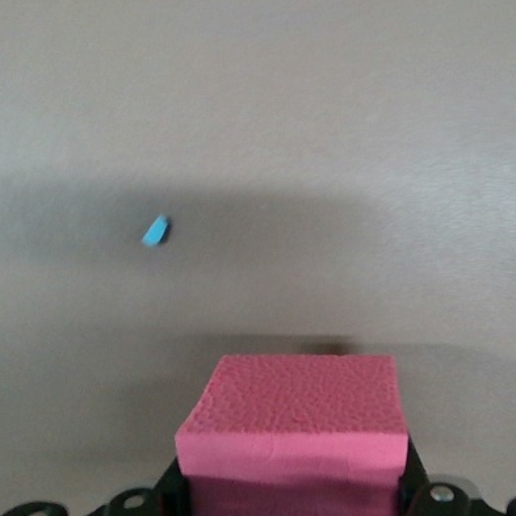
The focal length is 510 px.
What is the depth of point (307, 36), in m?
0.20
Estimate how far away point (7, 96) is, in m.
0.21
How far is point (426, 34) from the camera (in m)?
0.20
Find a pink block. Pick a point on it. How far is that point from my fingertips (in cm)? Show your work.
Where the fingertips would meet: pixel (301, 445), depth ≈ 16.4 cm
Pink block: pixel (293, 441), depth ≈ 12.0 cm
Forward = object depth - fingertip depth = 12.0 - 16.4 = -4.4 cm
Right of the fingertips ≈ 0.1 cm
Down from the fingertips ≈ -1.7 cm
Total distance = √(forward² + right² + down²) = √((-4.4)² + 0.1² + (-1.7)²) = 4.7 cm
